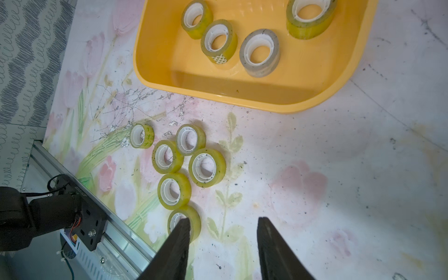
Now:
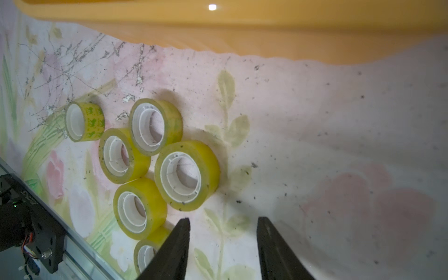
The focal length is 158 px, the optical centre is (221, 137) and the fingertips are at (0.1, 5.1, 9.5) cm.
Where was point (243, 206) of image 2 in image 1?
[238, 187]
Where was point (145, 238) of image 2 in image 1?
[178, 208]
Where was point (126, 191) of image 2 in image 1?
[168, 178]
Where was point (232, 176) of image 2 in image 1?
[233, 169]
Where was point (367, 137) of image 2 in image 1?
[298, 148]
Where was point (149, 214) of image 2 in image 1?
[182, 192]
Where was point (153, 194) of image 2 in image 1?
[184, 180]
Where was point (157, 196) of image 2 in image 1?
[186, 182]
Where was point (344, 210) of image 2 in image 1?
[289, 185]
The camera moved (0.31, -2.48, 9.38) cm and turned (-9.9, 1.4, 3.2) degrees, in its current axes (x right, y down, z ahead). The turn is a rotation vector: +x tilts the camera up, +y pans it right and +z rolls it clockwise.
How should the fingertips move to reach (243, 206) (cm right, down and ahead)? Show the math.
Match in image 1: (238, 187)
Lens distortion: small
With the camera's turn undone = (238, 187) rotated by (9.9, -1.4, -3.2) degrees = (235, 157)
Disparity in y = 157 - 206 = -49 px
Pixels from centre = 157 - 137 = 20 px
Depth = (focal length × move down - pixels from centre × move ahead) / disparity = (158 × (-2.48) - 20 × 9.38) / (-49) = (-391.84 - 187.6) / (-49) = -579.44 / (-49) = 11.8 cm
Right of the camera ≈ 1.7 cm
Down from the camera ≈ 4.8 cm
From the fingertips = (right, down, depth) - fingertips = (1.7, 4.8, 11.8) - (0.1, 5.1, 9.5) = (1.6, -0.3, 2.3) cm
If I closed now, would that point be between the fingertips? no
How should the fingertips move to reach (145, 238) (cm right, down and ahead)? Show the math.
Match in image 1: (178, 208)
Lens distortion: small
With the camera's turn undone = (178, 208) rotated by (9.9, -1.4, -3.2) degrees = (180, 180)
Disparity in y = 180 - 238 = -58 px
Pixels from centre = 180 - 137 = 43 px
Depth = (focal length × move down - pixels from centre × move ahead) / disparity = (158 × (-2.48) - 43 × 9.38) / (-58) = (-391.84 - 403.34) / (-58) = -795.18 / (-58) = 13.7 cm
Right of the camera ≈ -6.6 cm
Down from the camera ≈ 8.2 cm
From the fingertips = (right, down, depth) - fingertips = (-6.6, 8.2, 13.7) - (0.1, 5.1, 9.5) = (-6.7, 3.1, 4.2) cm
If I closed now, would that point be between the fingertips? no
